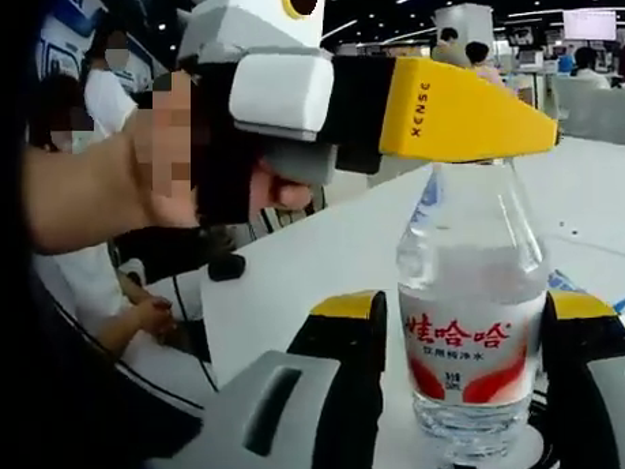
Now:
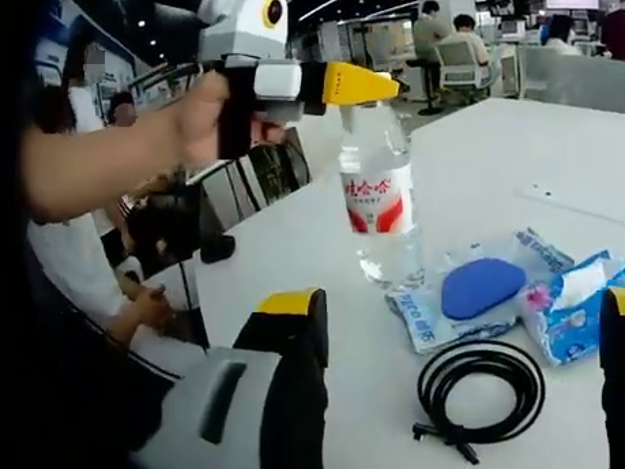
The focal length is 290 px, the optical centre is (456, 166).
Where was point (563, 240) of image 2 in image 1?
[592, 283]
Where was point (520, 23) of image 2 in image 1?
[538, 54]
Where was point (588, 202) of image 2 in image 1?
[615, 241]
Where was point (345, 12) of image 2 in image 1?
[364, 35]
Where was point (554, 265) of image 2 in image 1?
hidden
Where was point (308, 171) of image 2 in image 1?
[324, 196]
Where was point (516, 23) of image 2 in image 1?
[534, 54]
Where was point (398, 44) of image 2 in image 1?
hidden
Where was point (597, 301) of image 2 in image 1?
out of view
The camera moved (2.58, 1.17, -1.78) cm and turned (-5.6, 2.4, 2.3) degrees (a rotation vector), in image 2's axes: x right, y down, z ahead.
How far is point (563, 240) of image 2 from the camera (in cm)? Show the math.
Match in image 1: (592, 283)
Lens distortion: too large to triangulate
Depth by eye ≈ 40.9 cm
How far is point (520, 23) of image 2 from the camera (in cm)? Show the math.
Match in image 1: (538, 54)
Lens distortion: too large to triangulate
Depth by eye ≈ 349.0 cm
